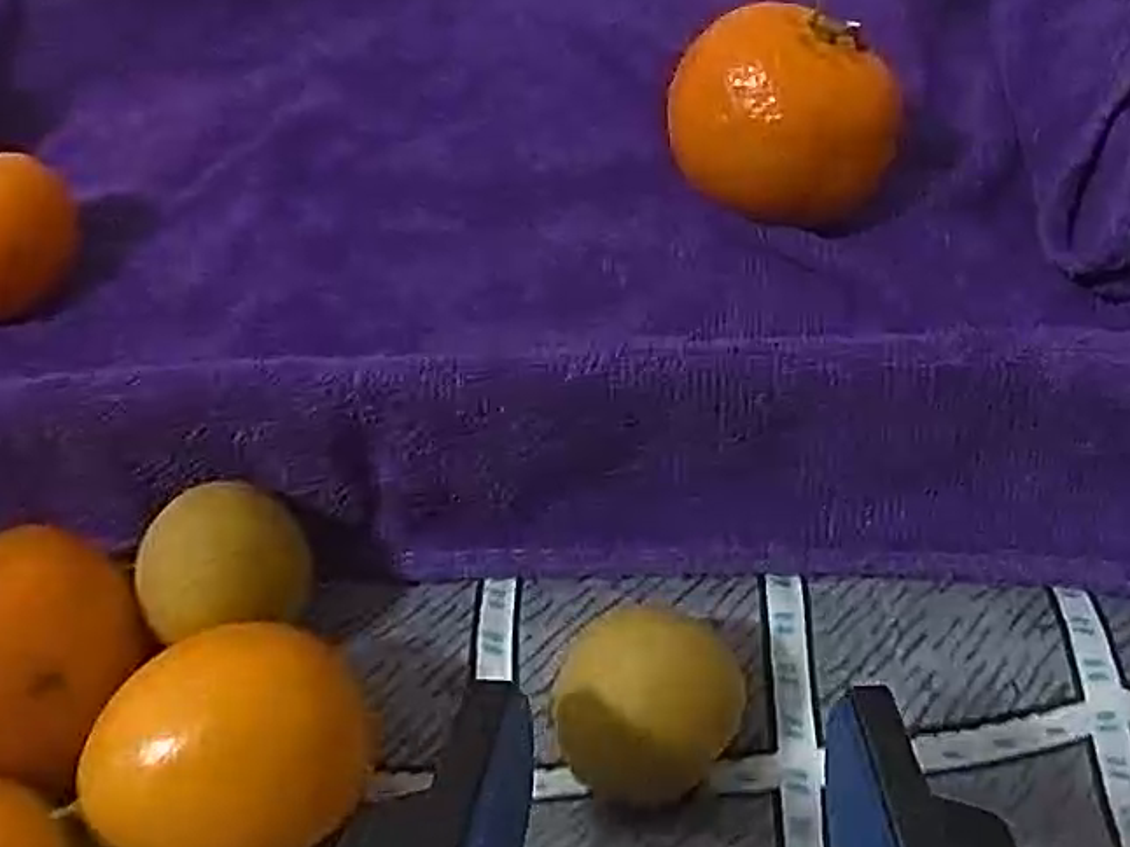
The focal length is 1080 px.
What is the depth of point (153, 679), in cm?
12.5
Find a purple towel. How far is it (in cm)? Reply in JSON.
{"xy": [410, 273], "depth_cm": 20.8}
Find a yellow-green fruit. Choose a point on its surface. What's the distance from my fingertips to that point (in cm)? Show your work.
Where the fingertips would meet: pixel (686, 740), depth ≈ 12.9 cm
Yellow-green fruit: pixel (653, 692), depth ≈ 13.0 cm
Ahead = object depth - fingertip depth = 13.0 - 12.9 = 0.1 cm
Right of the fingertips ≈ -0.4 cm
Down from the fingertips ≈ -0.6 cm
Total distance = sqrt(ahead^2 + right^2 + down^2) = sqrt(0.1^2 + (-0.4)^2 + (-0.6)^2) = 0.7 cm
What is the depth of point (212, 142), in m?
0.252
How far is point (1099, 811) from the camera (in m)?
0.125
